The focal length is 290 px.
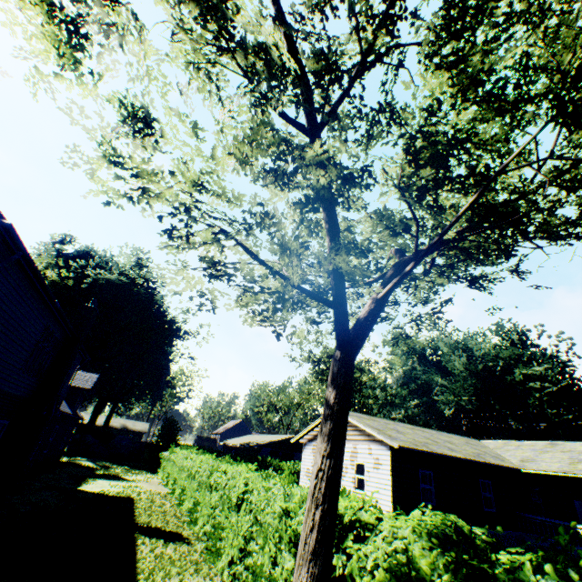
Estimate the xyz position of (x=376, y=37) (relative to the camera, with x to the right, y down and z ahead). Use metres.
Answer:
(1.46, -4.30, 4.94)

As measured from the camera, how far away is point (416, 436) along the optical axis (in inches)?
758

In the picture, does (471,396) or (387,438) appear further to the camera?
(471,396)

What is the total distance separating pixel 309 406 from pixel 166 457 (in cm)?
5366

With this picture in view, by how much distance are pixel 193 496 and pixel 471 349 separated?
71.7 metres

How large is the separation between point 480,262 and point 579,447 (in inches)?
821

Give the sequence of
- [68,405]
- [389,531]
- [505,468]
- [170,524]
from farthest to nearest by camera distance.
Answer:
[68,405] > [505,468] > [170,524] > [389,531]

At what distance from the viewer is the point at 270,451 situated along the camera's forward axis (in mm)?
41375

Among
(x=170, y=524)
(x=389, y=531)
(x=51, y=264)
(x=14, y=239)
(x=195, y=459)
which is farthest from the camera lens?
(x=51, y=264)

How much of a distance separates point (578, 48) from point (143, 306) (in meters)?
59.8

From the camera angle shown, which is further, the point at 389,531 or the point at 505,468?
the point at 505,468

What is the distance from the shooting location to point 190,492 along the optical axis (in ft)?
43.5

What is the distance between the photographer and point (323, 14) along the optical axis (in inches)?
117

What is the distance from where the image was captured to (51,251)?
47312mm

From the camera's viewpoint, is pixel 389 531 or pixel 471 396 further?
pixel 471 396

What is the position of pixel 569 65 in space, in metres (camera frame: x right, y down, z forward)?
(4.62, -3.73, 4.82)

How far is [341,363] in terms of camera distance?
562cm

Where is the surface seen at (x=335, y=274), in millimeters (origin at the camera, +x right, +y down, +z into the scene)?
(896, -342, 5910)

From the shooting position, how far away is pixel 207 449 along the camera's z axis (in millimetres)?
33062

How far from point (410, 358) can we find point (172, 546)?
72.2m

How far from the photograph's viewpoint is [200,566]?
26.3 ft

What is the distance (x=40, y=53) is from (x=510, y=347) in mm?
77114

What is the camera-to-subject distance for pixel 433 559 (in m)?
3.30
